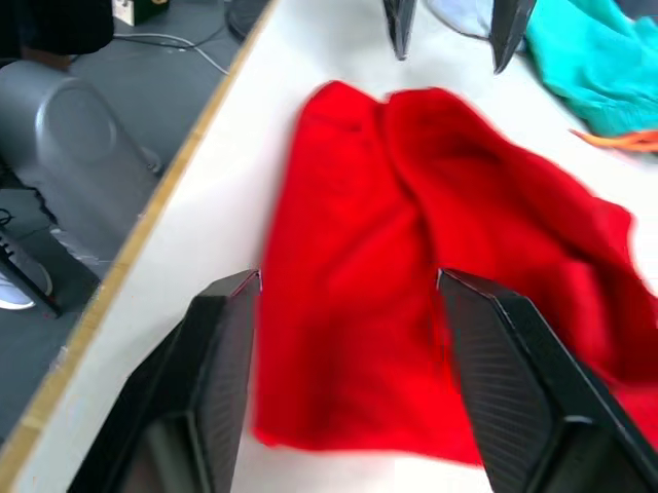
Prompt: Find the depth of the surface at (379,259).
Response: From the viewpoint of this photo, the surface at (379,259) is 6.4 in away.

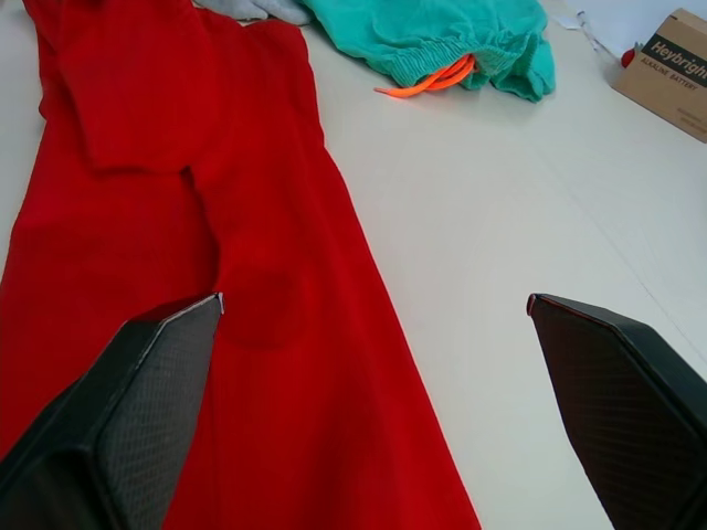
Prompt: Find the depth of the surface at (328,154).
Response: From the viewpoint of this photo, the surface at (328,154) is 10.0 in away.

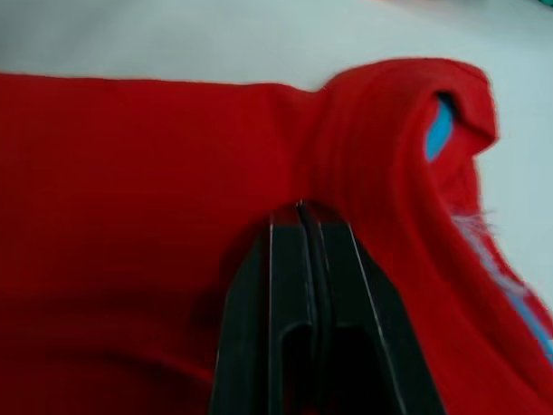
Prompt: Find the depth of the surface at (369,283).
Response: From the viewpoint of this photo, the surface at (369,283) is 2.5 in away.

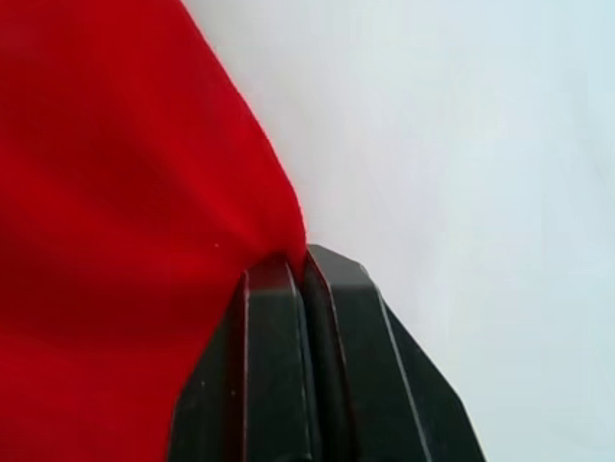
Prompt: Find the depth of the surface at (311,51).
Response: From the viewpoint of this photo, the surface at (311,51) is 5.2 in away.

